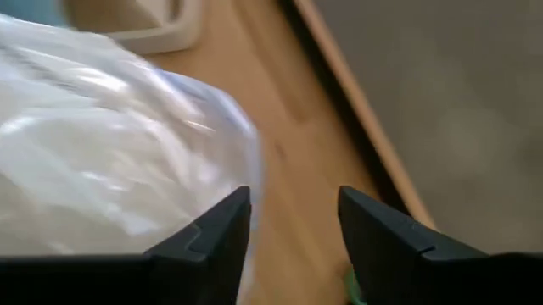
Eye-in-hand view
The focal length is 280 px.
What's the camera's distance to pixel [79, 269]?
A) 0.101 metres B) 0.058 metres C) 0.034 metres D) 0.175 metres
C

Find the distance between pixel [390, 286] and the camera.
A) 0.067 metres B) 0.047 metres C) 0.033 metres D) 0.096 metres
A

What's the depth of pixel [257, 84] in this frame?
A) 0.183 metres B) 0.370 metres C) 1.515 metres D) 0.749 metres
B

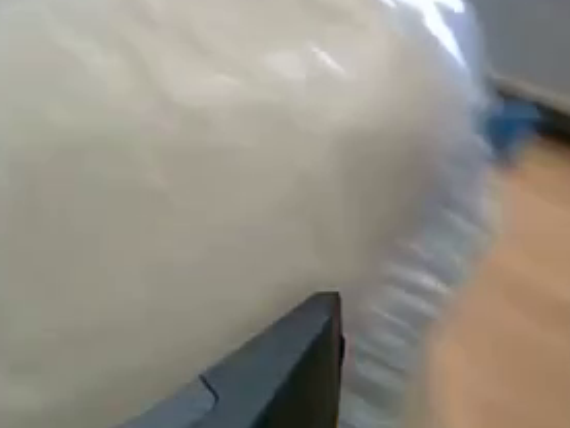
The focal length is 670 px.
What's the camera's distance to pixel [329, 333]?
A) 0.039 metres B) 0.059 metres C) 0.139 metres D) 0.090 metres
D

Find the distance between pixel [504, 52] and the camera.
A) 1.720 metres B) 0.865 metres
A

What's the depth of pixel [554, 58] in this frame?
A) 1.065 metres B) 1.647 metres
B

